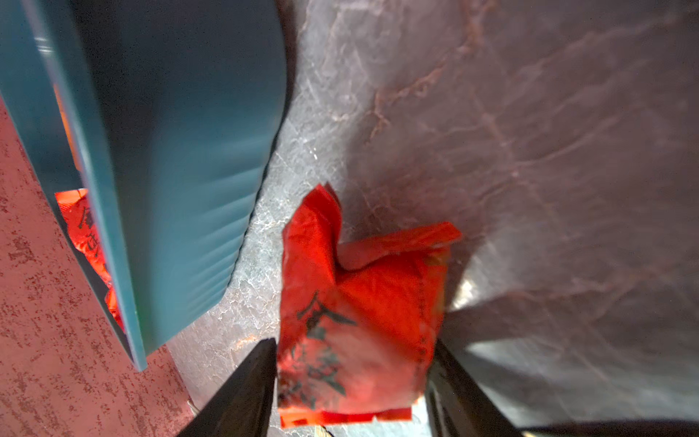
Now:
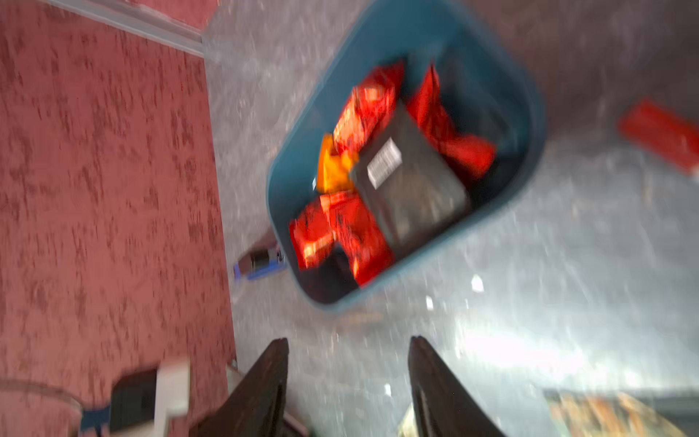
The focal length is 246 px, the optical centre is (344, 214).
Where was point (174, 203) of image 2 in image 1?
[58, 247]
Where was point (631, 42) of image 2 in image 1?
out of view
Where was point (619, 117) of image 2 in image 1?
out of view
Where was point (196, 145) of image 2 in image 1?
hidden
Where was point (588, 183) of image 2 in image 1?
[378, 43]
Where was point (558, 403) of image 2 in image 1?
out of view
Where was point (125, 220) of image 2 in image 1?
out of view
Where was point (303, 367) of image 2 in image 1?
hidden
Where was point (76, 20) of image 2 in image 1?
out of view
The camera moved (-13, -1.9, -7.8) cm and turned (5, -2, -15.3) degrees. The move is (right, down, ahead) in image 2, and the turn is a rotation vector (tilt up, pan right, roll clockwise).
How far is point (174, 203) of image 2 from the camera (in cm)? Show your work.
In image 1: (58, 247)
Lens distortion: small
Corrected for the turn = (58, 247) rotated by (-5, 2, 15.3) degrees = (75, 194)
Disparity in x = 75 − 174 = -99 px
Pixels from centre = 75 − 344 = -269 px
Depth = (focal length × move right − pixels from centre × move ahead) / disparity = (246 × (-13) − (-269) × (-7.8)) / (-99) = (-3198 − 2098.2) / (-99) = -5296.2 / (-99) = 53.5 cm
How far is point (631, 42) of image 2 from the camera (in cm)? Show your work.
In image 1: out of view, so can't triangulate
Depth by eye ≈ 13.9 cm
